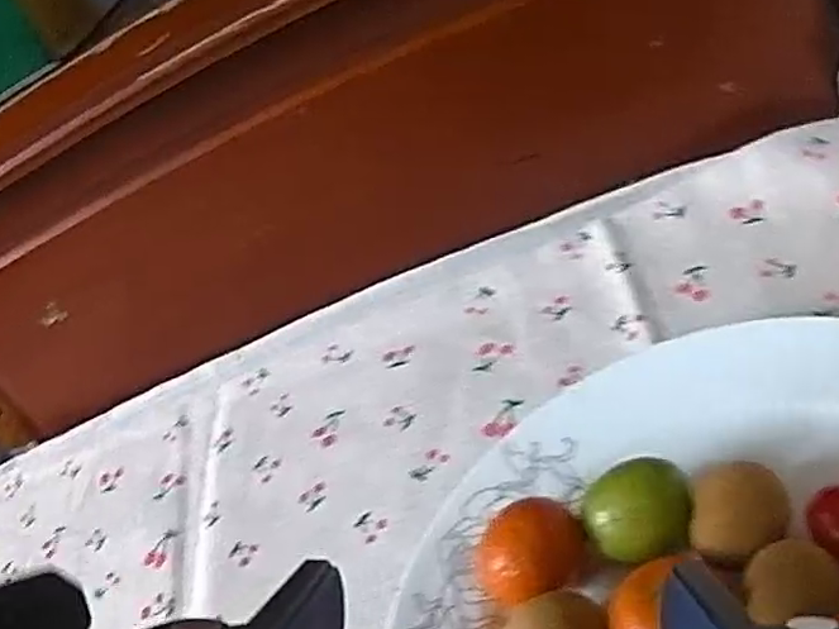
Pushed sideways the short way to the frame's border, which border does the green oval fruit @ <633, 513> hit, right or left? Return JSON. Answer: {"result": "right"}
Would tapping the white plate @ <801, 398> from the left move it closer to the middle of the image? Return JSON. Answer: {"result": "no"}
